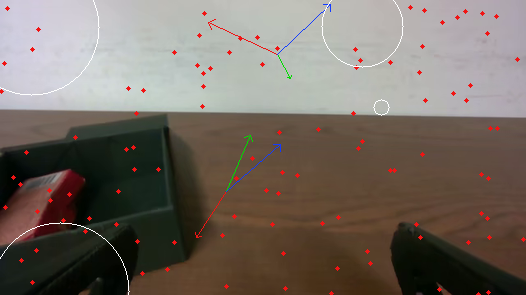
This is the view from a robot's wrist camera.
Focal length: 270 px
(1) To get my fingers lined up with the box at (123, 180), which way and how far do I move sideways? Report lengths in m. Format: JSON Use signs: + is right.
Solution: {"right_m": -0.199}
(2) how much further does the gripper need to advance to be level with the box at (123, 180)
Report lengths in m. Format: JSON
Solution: {"estimate_m": 0.254}
